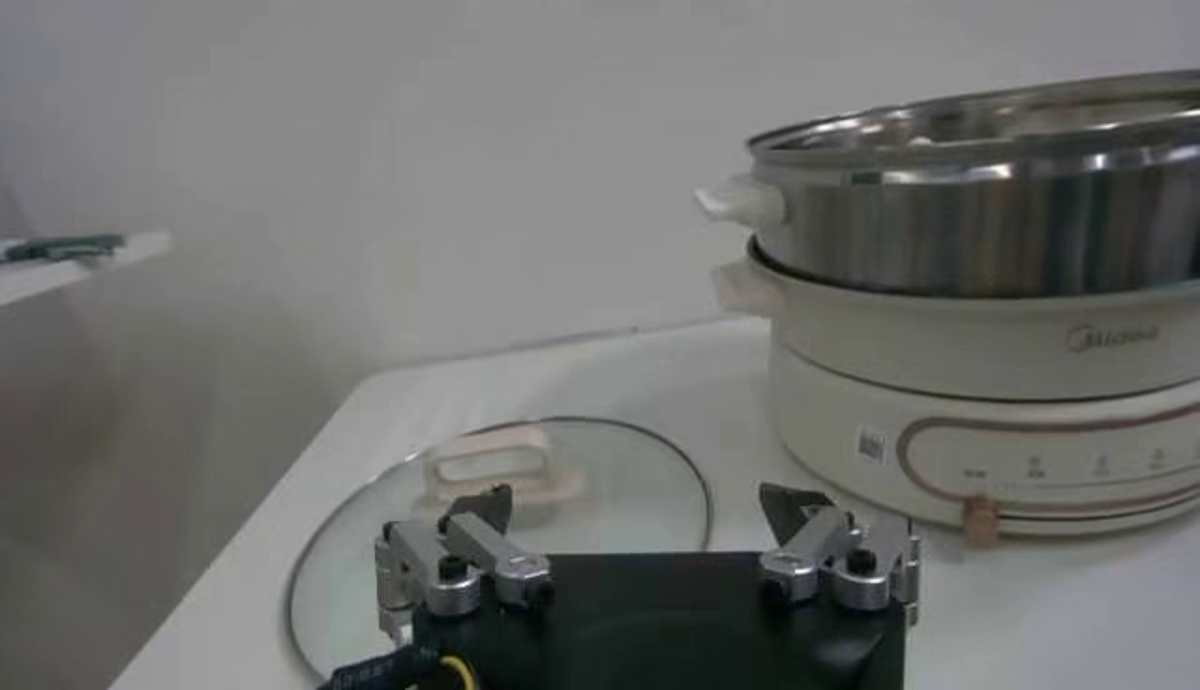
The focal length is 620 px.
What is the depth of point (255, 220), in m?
0.68
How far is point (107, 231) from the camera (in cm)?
67.8
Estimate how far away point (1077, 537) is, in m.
0.34
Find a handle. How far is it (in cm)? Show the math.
Position in the image: (743, 201)
Edges: (698, 201), (784, 201)
Size in pixels = 784 − 698 = 86 px
Physical size ≈ 5.2 cm
Distance = focal length × physical size / size in pixels = 620 × 5.2 / 86 = 37.5 cm
